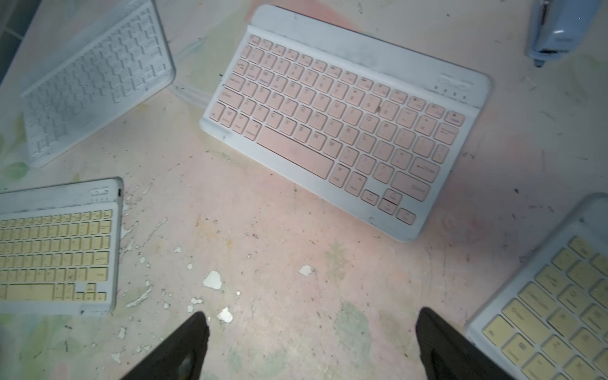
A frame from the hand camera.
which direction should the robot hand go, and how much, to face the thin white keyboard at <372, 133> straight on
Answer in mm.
right 61 mm, up 47 mm
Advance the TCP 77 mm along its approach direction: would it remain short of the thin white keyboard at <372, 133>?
yes
